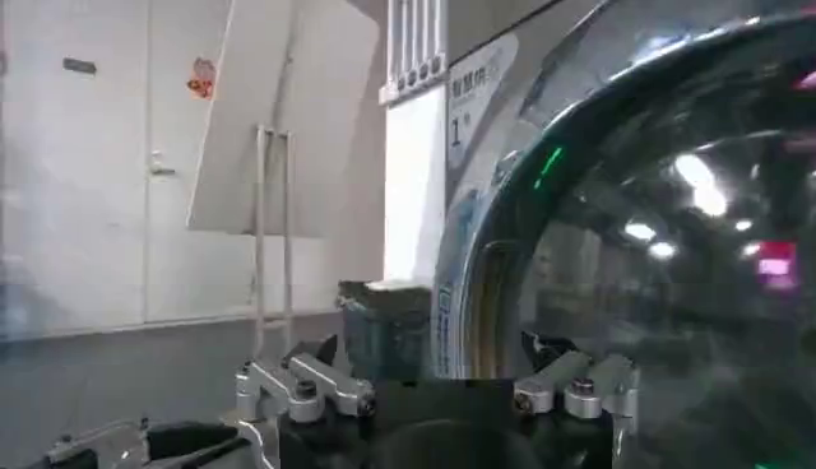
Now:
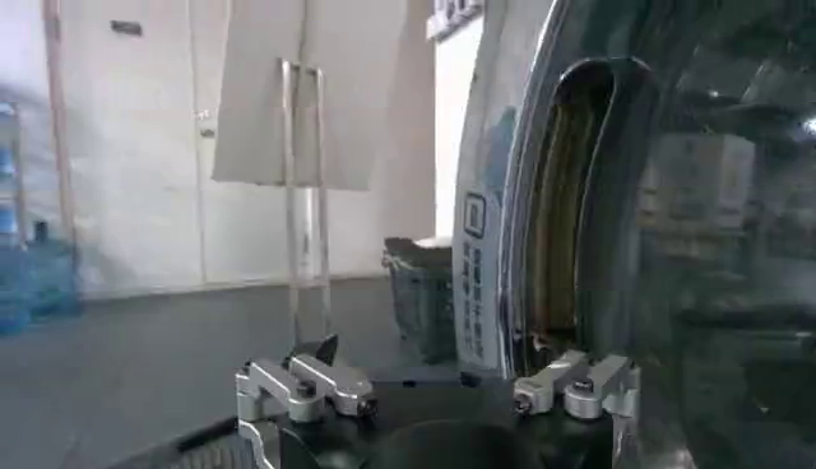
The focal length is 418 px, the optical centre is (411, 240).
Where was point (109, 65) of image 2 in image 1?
[58, 102]
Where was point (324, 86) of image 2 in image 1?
[292, 148]
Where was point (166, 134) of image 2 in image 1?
[114, 172]
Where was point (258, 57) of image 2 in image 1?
[237, 125]
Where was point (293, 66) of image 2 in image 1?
[267, 132]
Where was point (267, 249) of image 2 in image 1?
[213, 287]
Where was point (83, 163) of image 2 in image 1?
[18, 196]
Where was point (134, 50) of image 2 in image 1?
[86, 89]
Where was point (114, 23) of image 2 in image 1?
[67, 62]
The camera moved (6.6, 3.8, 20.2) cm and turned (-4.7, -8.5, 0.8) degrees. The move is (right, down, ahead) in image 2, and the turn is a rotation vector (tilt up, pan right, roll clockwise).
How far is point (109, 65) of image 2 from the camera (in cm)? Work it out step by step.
Match in image 1: (58, 102)
Lens distortion: small
With the camera's turn undone = (58, 102) rotated by (4.7, 8.5, -0.8) degrees = (143, 84)
Parallax in x = 143 - 109 = 34 px
Pixels from centre = 143 - 411 = -268 px
Depth = (focal length · move right - pixels from centre · move ahead) / parallax = (418 · 6.6 - (-268) · 20.2) / 34 = (2758.8 - (-5413.6)) / 34 = 8172.4 / 34 = 240.4 cm
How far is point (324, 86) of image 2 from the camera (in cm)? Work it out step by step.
Match in image 1: (292, 148)
Lens distortion: small
With the camera's turn undone = (292, 148) rotated by (4.7, 8.5, -0.8) degrees = (354, 116)
Parallax in x = 354 - 324 = 30 px
Pixels from centre = 354 - 411 = -57 px
Depth = (focal length · move right - pixels from centre · move ahead) / parallax = (418 · 6.6 - (-57) · 20.2) / 30 = (2758.8 - (-1151.4)) / 30 = 3910.2 / 30 = 130.3 cm
